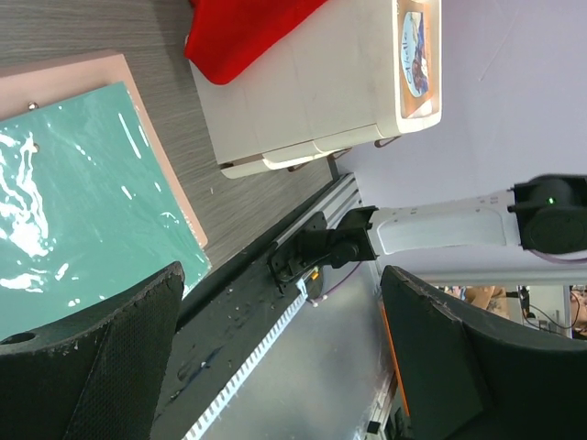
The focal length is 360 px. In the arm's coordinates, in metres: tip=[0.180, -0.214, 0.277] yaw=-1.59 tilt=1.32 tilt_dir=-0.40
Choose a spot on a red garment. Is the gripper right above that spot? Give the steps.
Red garment: pixel (233, 31)
Going straight down, the gripper lands at: (33, 286)
Error right in the image: about 0.115 m
Error up in the image: about 0.279 m
Image right, in the arm's axes = (cos(yaw), sin(yaw)) = (cos(-1.59), sin(-1.59)) = (-0.019, -1.000)
Image up, in the arm's axes = (-sin(yaw), cos(yaw)) = (1.000, -0.019)
Move = error right * image right + error up * image up = 0.115 * (-0.019, -1.000) + 0.279 * (1.000, -0.019) = (0.277, -0.120) m
Goal = tip + move = (0.180, -0.214) + (0.277, -0.120) = (0.457, -0.334) m
Length of the move = sqrt(0.277^2 + (-0.120)^2) = 0.302 m
Lined up (within 0.02 m)? 0.302 >= 0.02, so no
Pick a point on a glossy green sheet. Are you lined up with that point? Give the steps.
Glossy green sheet: pixel (93, 222)
Going straight down, the gripper lands at: (33, 286)
Error right in the image: about 0.038 m
Error up in the image: about 0.061 m
Image right, in the arm's axes = (cos(yaw), sin(yaw)) = (cos(-1.59), sin(-1.59)) = (-0.019, -1.000)
Image up, in the arm's axes = (-sin(yaw), cos(yaw)) = (1.000, -0.019)
Move = error right * image right + error up * image up = 0.038 * (-0.019, -1.000) + 0.061 * (1.000, -0.019) = (0.060, -0.039) m
Goal = tip + move = (0.180, -0.214) + (0.060, -0.039) = (0.240, -0.253) m
Length of the move = sqrt(0.060^2 + (-0.039)^2) = 0.072 m
Lined up (within 0.02 m)? 0.072 >= 0.02, so no
